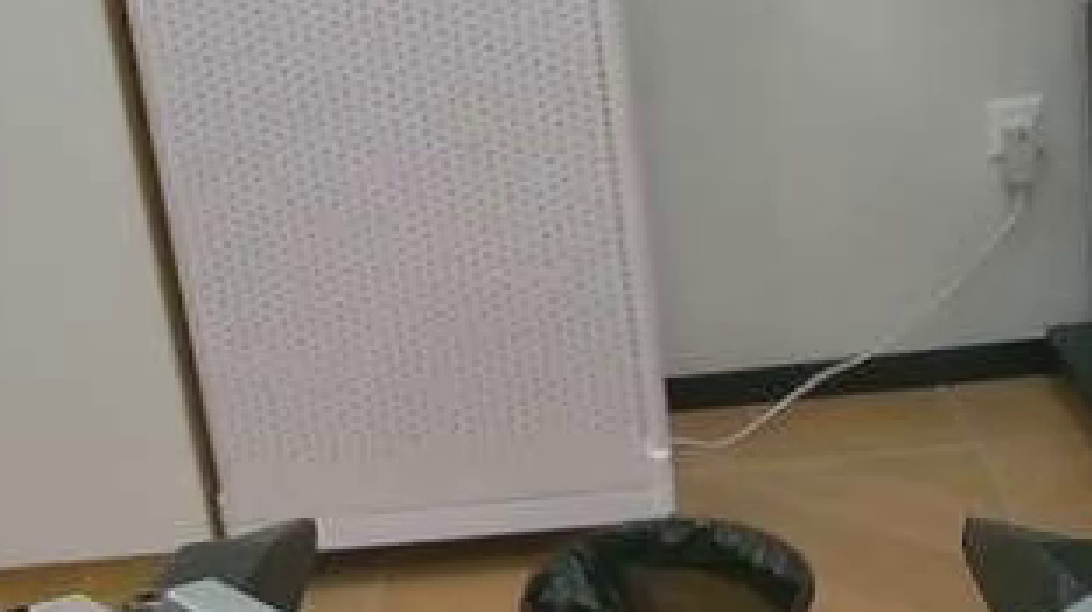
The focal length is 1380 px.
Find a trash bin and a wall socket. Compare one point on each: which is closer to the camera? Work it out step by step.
Trash bin: at (663, 592), depth ~ 119.3 cm
Wall socket: at (1013, 120), depth ~ 201.5 cm
Compare the depths: 119.3 < 201.5
Closer: trash bin
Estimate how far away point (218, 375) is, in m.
1.661
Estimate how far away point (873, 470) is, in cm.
186.9
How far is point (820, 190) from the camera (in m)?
2.066
